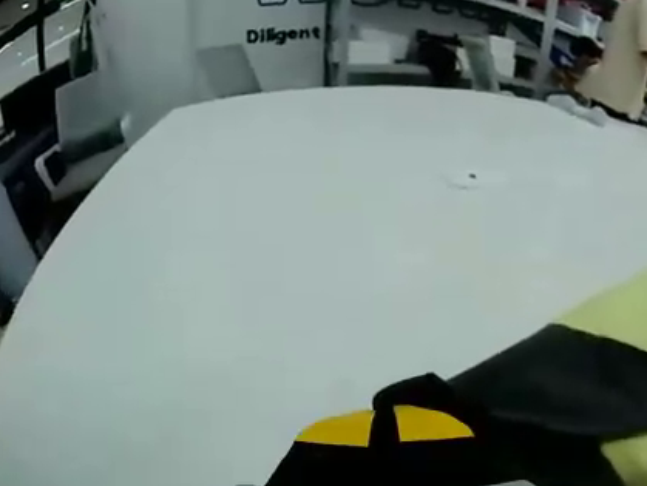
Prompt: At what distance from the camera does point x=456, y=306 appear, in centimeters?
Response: 18.3

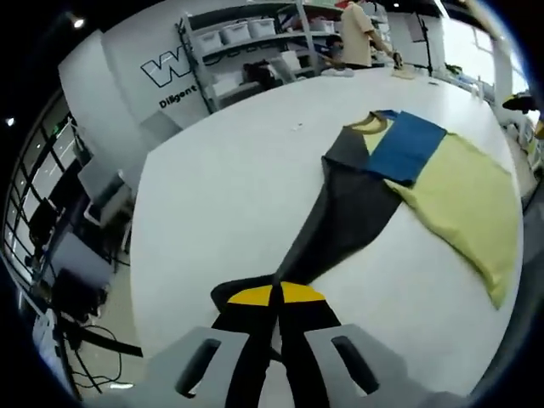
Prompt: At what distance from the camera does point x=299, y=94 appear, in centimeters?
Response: 66.3

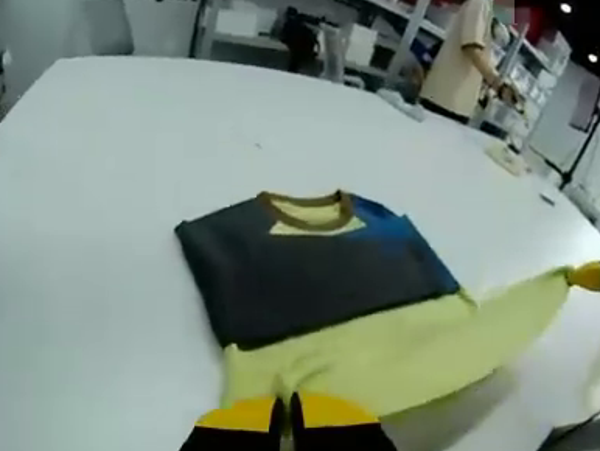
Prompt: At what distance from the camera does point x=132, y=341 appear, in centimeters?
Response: 22.8

